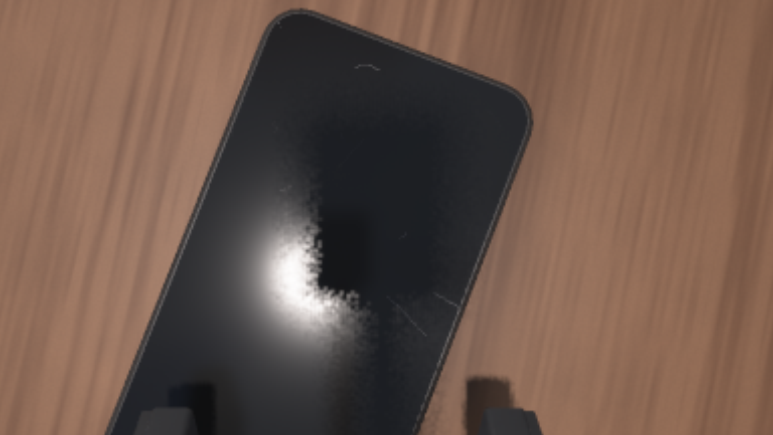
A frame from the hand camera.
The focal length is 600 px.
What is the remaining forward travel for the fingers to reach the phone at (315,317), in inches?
Estimated 1.1 in.

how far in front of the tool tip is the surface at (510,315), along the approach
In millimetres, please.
34 mm in the pointing direction.

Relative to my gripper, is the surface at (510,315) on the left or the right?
Right, judging by the image.

